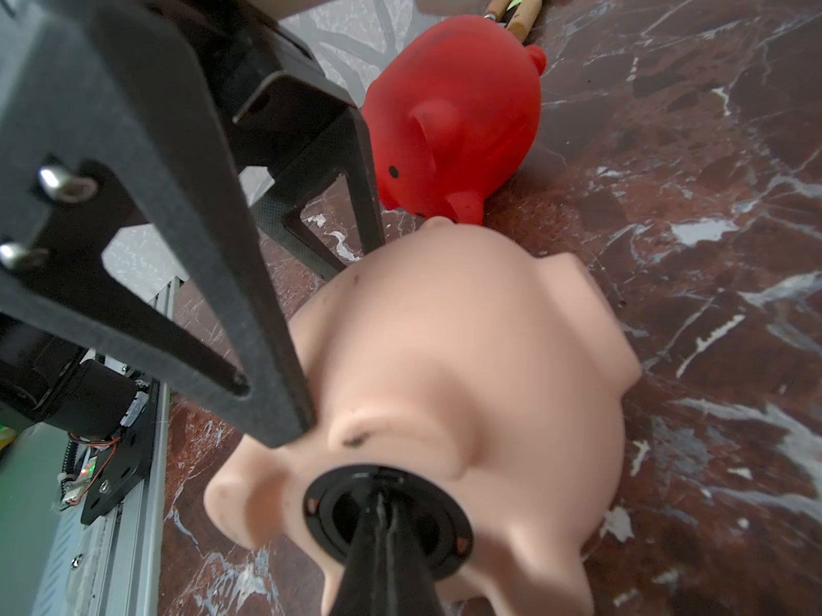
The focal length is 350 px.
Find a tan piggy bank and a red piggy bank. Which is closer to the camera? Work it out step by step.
Tan piggy bank: at (467, 358), depth ≈ 7.1 cm
Red piggy bank: at (453, 101), depth ≈ 18.8 cm
Depths: 7.1 < 18.8
Closer to the camera: tan piggy bank
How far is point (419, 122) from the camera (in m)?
0.184
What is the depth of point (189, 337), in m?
0.082
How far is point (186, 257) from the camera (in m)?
0.062
